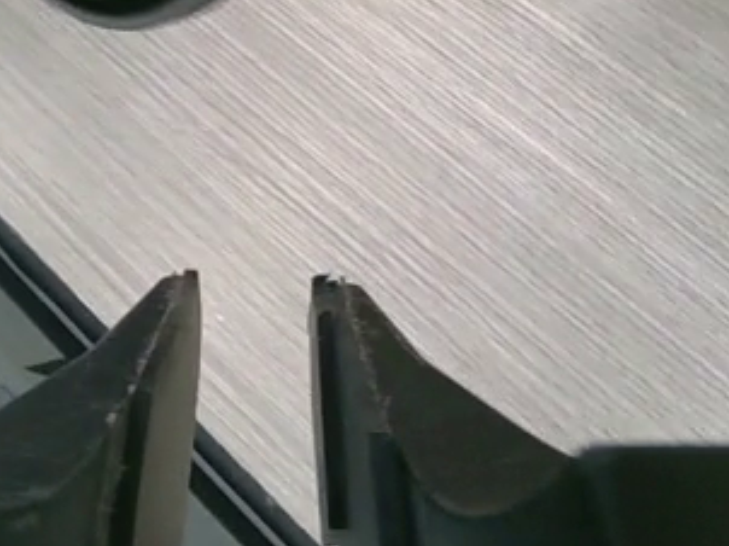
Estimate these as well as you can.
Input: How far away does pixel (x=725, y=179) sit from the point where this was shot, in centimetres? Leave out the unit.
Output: 22.6
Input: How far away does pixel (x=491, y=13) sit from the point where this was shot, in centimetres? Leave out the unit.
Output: 23.9
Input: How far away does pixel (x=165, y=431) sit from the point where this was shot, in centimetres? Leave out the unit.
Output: 10.1
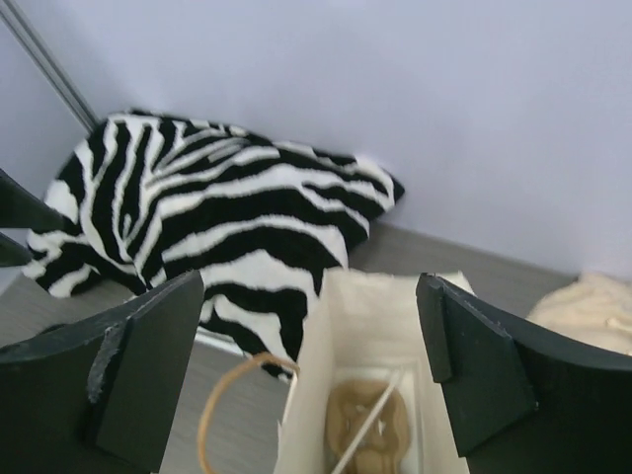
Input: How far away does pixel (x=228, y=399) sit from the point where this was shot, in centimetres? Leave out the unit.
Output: 58.8
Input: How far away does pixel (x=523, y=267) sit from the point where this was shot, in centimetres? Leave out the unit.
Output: 65.4
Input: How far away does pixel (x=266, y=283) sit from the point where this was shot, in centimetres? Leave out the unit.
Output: 53.6
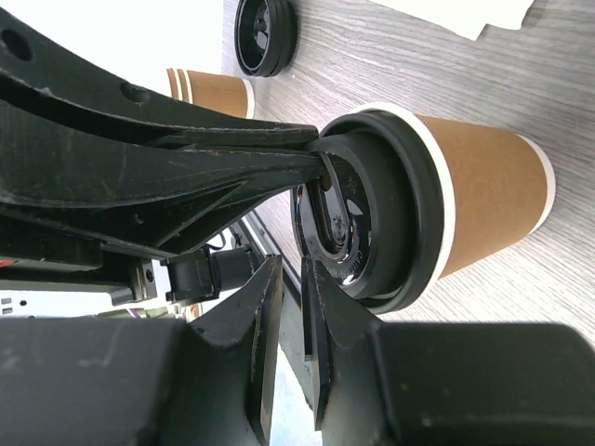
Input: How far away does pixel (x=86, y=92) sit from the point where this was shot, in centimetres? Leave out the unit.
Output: 10.4
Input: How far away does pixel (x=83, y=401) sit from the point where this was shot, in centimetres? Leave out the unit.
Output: 3.0
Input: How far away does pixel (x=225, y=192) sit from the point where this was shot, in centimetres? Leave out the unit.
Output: 14.5
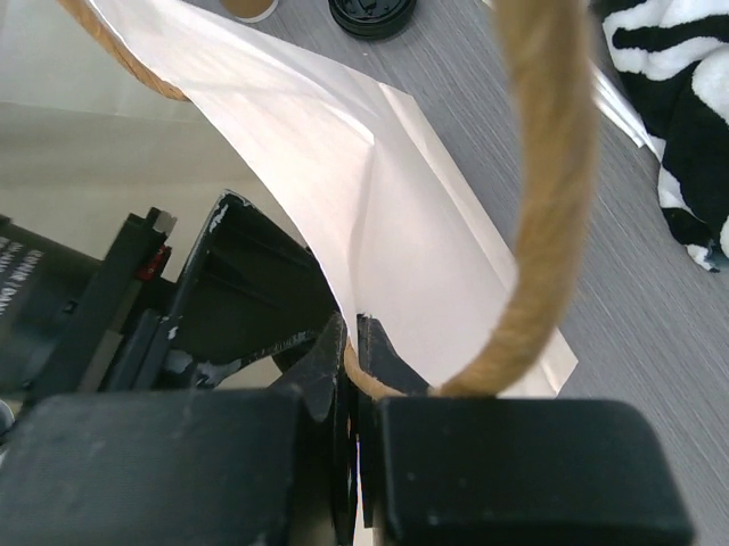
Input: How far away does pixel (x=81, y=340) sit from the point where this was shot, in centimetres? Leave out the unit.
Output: 13.7
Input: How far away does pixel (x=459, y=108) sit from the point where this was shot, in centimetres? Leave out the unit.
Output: 44.2
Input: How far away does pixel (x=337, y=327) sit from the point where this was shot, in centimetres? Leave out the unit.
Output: 12.8
